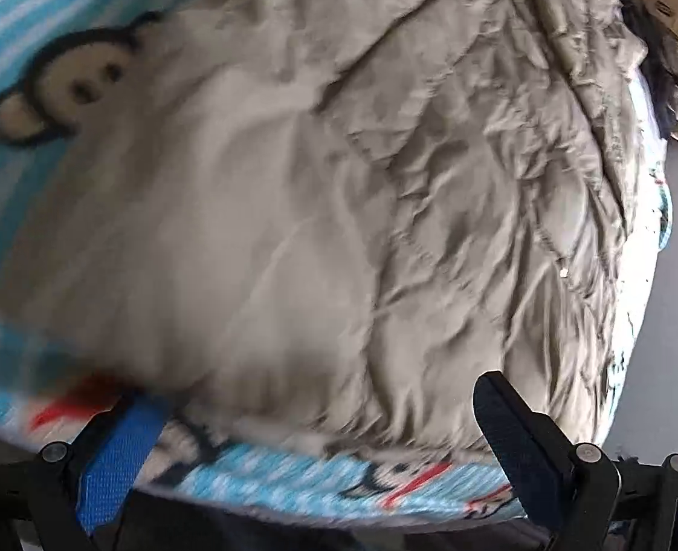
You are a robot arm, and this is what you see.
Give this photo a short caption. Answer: Wrinkled cloth on patterned fabric
Depth of the point located at (348, 193) from the viewer? No need to be exact. Reply in plain English. Answer: The distance from the camera to the point located at (348, 193) is 13 centimeters.
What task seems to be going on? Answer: The gripper seems to be handling or arranging fabric, perhaps to fold or spread it.
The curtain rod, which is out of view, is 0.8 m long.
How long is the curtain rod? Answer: The curtain rod is 0.8 m long.
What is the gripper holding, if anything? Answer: It doesn't appear to be holding anything, as its two fingers are spread apart over the fabric.
